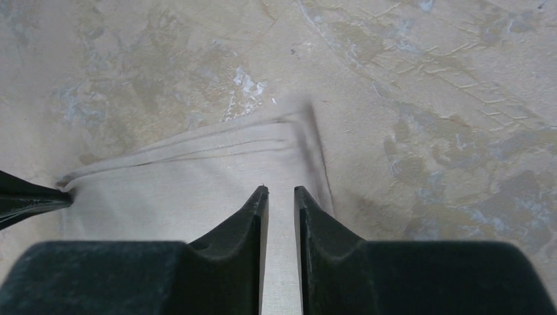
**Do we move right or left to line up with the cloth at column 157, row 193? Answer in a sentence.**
In this image, the cloth at column 157, row 193 sits on the gripper's left.

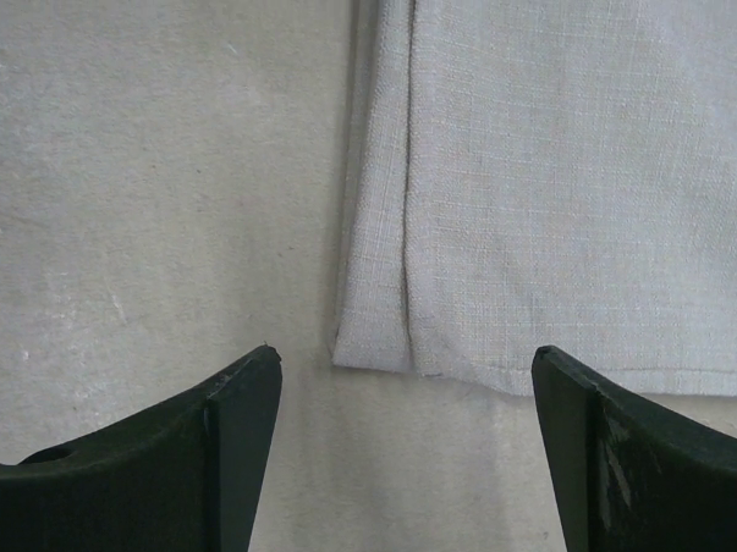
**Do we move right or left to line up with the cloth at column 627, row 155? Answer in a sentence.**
In this image, the cloth at column 627, row 155 sits on the gripper's right.

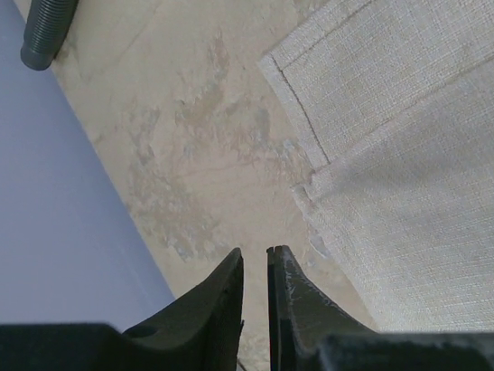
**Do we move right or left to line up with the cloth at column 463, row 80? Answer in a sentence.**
In this image, the cloth at column 463, row 80 sits on the gripper's right.

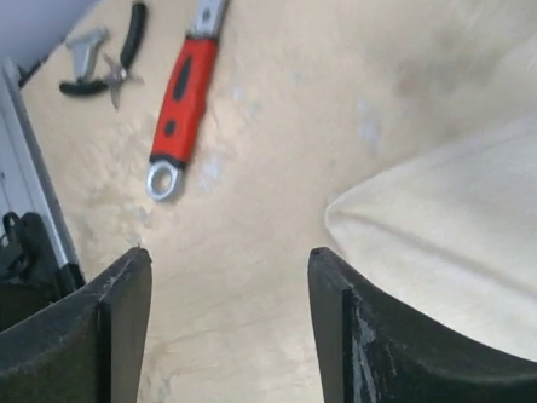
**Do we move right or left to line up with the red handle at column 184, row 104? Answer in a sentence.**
In this image, the red handle at column 184, row 104 sits on the gripper's left.

